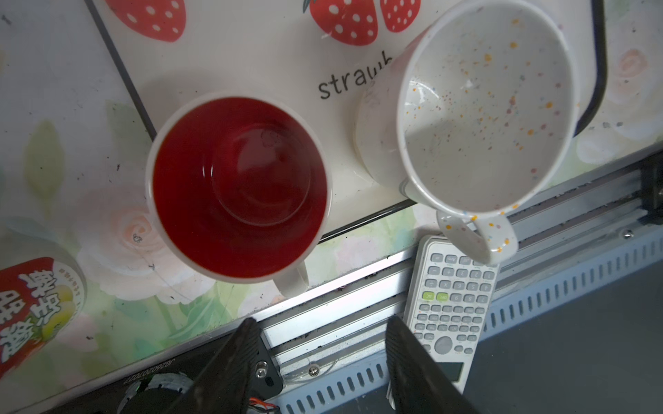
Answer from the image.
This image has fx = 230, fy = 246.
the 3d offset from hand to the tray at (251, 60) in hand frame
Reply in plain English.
5.0 cm to the left, 9.6 cm up and 13.6 cm forward, relative to the hand.

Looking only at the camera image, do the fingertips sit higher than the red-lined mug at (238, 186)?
No.

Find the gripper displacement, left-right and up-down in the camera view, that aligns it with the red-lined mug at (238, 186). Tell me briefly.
Shift it 6.4 cm to the left and 1.4 cm up.

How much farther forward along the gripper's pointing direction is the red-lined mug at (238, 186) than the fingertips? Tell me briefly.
10.7 cm in the pointing direction.

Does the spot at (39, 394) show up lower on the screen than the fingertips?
Yes.

